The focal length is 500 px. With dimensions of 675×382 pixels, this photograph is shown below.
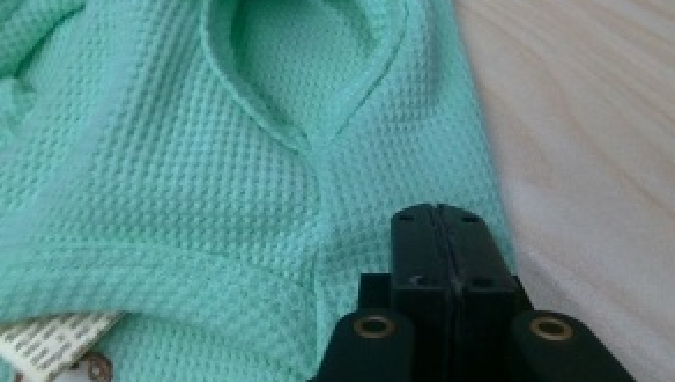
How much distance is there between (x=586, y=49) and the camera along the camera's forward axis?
0.434ft

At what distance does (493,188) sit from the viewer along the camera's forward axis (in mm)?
111

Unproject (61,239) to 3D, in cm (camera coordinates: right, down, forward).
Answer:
(-5.0, 0.9, 9.6)

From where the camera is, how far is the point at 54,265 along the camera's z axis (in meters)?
0.094

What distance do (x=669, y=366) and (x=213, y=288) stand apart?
0.306 feet

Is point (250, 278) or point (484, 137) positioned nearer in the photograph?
point (250, 278)

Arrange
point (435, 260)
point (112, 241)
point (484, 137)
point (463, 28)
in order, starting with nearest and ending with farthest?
point (435, 260)
point (112, 241)
point (484, 137)
point (463, 28)

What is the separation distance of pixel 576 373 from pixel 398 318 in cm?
2.4

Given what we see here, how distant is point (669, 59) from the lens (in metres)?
0.127

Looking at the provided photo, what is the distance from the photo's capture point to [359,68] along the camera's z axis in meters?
0.125

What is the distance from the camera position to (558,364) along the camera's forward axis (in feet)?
0.189

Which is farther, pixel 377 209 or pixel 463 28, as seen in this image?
pixel 463 28

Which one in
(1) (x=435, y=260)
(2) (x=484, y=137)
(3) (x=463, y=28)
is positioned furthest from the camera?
(3) (x=463, y=28)

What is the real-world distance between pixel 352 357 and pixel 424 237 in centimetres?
2.8

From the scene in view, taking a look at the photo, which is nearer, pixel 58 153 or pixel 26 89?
pixel 58 153

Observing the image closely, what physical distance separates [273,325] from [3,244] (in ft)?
0.173

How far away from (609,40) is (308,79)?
3.26 inches

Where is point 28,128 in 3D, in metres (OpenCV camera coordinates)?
(-0.067, -0.013, 0.116)

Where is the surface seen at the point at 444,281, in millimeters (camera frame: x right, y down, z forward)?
(16, 13, 71)

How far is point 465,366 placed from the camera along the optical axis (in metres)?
0.069

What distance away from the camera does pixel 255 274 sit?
0.093 m

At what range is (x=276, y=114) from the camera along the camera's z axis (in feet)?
0.383

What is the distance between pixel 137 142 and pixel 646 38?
130mm
